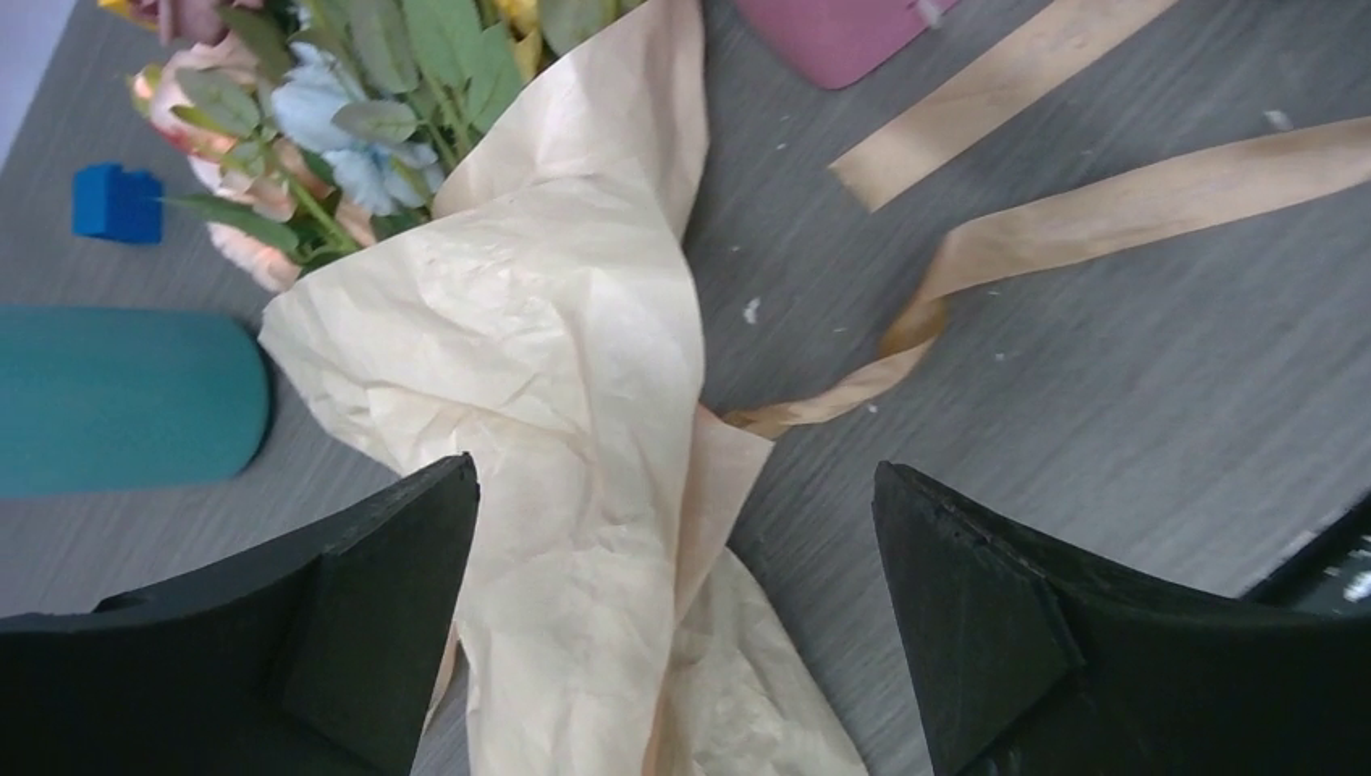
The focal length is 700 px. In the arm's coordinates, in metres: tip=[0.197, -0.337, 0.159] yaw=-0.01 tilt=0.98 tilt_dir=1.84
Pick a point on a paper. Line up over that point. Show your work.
Paper: pixel (492, 338)
Going straight down, the gripper lands at: (762, 461)
Gap right in the picture: about -0.062 m
Gap up in the picture: about 0.034 m
Picture right, in the arm's axes = (cos(yaw), sin(yaw)) = (cos(-0.01), sin(-0.01)) = (1.000, -0.010)
Picture up, in the arm's axes = (-sin(yaw), cos(yaw)) = (0.010, 1.000)
Move = gap right * picture right + gap up * picture up = -0.062 * (1.000, -0.010) + 0.034 * (0.010, 1.000) = (-0.062, 0.035) m
New position = tip + move = (0.197, -0.337) + (-0.062, 0.035) = (0.135, -0.302) m
Length of the move = sqrt((-0.062)^2 + 0.035^2) = 0.071 m
Lined up to begin with (within 0.02 m)? 0.071 >= 0.02, so no
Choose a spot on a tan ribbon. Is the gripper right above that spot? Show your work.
Tan ribbon: pixel (1069, 36)
Going straight down, the gripper lands at: (762, 461)
Gap right in the picture: about 0.095 m
Gap up in the picture: about 0.149 m
Picture right, in the arm's axes = (cos(yaw), sin(yaw)) = (cos(-0.01), sin(-0.01)) = (1.000, -0.010)
Picture up, in the arm's axes = (-sin(yaw), cos(yaw)) = (0.010, 1.000)
Move = gap right * picture right + gap up * picture up = 0.095 * (1.000, -0.010) + 0.149 * (0.010, 1.000) = (0.096, 0.148) m
New position = tip + move = (0.197, -0.337) + (0.096, 0.148) = (0.293, -0.189) m
Length of the move = sqrt(0.096^2 + 0.148^2) = 0.176 m
Lined up (within 0.02 m)? 0.176 >= 0.02, so no
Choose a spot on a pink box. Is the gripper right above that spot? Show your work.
Pink box: pixel (835, 36)
Going straight down, the gripper lands at: (762, 461)
Gap right in the picture: about 0.017 m
Gap up in the picture: about 0.150 m
Picture right, in the arm's axes = (cos(yaw), sin(yaw)) = (cos(-0.01), sin(-0.01)) = (1.000, -0.010)
Picture up, in the arm's axes = (-sin(yaw), cos(yaw)) = (0.010, 1.000)
Move = gap right * picture right + gap up * picture up = 0.017 * (1.000, -0.010) + 0.150 * (0.010, 1.000) = (0.019, 0.150) m
New position = tip + move = (0.197, -0.337) + (0.019, 0.150) = (0.216, -0.187) m
Length of the move = sqrt(0.019^2 + 0.150^2) = 0.151 m
Lined up (within 0.02 m)? 0.151 >= 0.02, so no
